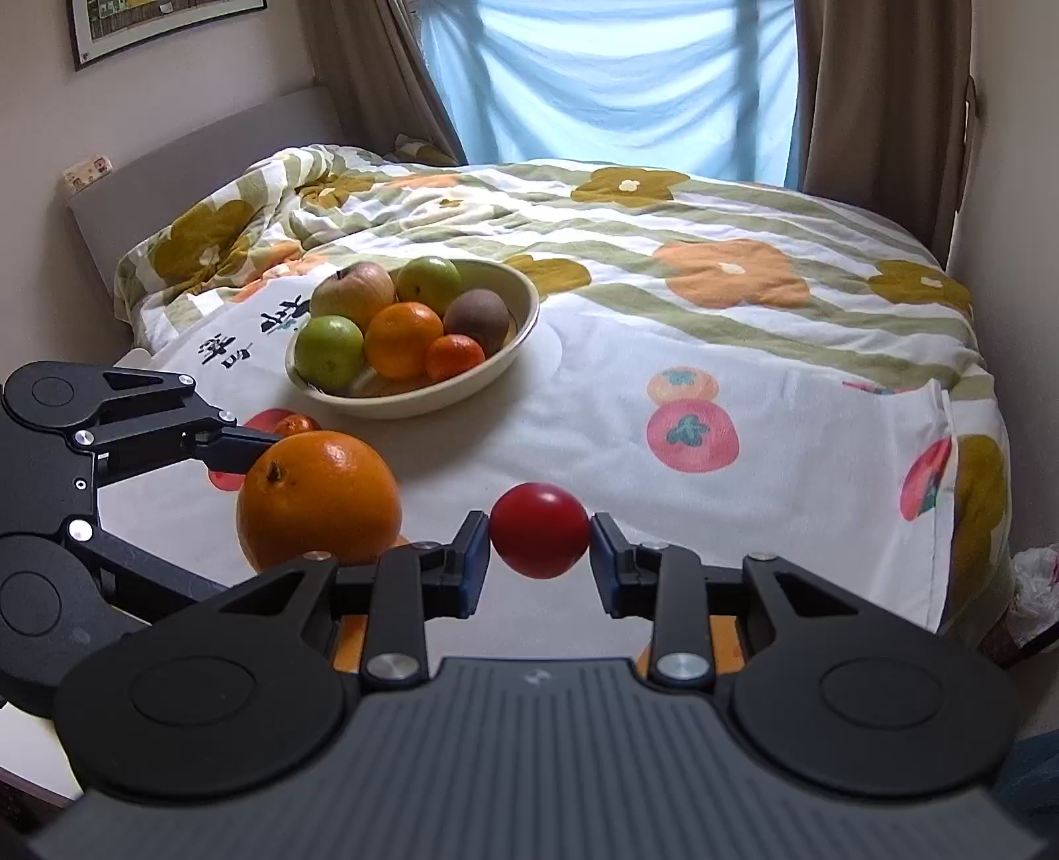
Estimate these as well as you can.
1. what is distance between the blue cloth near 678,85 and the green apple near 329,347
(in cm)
147 cm
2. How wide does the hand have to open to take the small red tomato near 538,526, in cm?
3 cm
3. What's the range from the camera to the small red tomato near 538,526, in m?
0.14 m
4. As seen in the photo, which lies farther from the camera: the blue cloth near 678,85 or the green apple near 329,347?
the blue cloth
